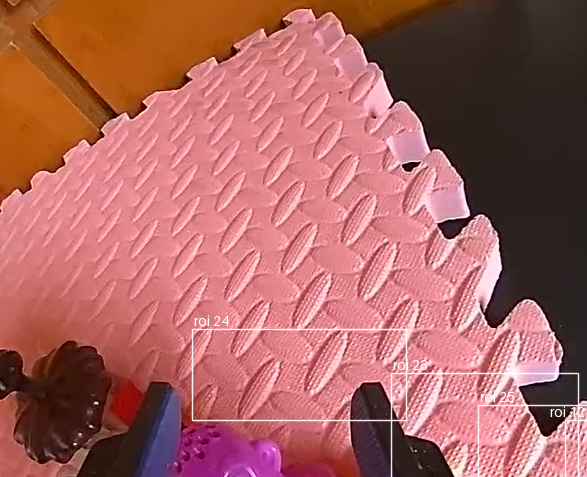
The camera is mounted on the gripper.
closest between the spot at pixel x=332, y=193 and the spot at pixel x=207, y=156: spot at pixel x=332, y=193
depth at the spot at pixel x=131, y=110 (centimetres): 43.0
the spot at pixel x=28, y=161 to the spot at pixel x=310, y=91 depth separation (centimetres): 11.8
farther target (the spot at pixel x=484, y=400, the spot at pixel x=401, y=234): spot at pixel x=401, y=234
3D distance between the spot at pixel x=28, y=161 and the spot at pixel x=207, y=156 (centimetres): 22.7
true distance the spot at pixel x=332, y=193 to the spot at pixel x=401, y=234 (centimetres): 4.9
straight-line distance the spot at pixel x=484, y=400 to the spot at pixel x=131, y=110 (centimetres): 38.1
